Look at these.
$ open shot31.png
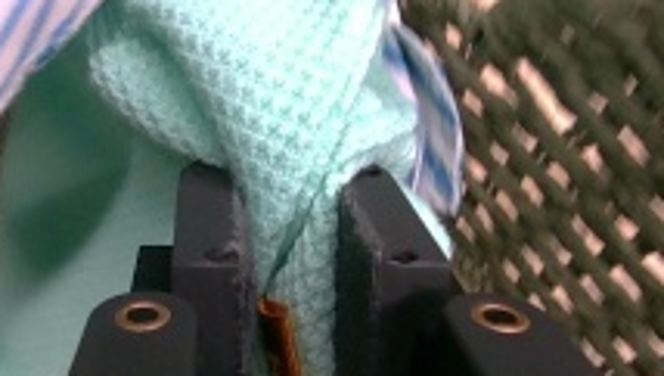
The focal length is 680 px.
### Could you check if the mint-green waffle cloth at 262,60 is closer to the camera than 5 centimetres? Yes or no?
no

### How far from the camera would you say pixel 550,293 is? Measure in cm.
19.2

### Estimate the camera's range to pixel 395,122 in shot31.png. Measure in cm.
10.8

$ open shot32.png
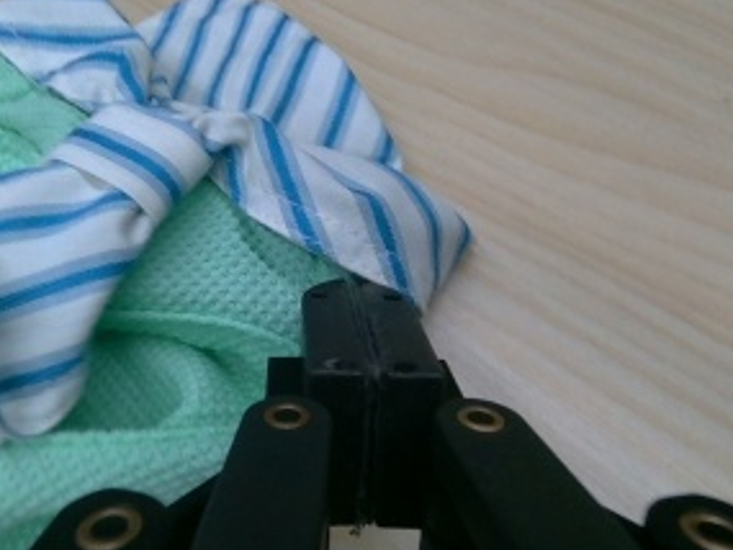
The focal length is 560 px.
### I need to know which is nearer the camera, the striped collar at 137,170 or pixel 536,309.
striped collar at 137,170

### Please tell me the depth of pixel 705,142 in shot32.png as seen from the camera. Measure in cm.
15.8

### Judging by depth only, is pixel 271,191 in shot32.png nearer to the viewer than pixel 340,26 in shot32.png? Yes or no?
yes

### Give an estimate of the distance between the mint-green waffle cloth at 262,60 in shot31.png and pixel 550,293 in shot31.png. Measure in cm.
12.7

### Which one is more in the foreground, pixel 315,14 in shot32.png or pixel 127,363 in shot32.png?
pixel 127,363 in shot32.png

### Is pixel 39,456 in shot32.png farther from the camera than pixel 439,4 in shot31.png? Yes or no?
no

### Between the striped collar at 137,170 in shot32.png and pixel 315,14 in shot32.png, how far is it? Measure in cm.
11.2

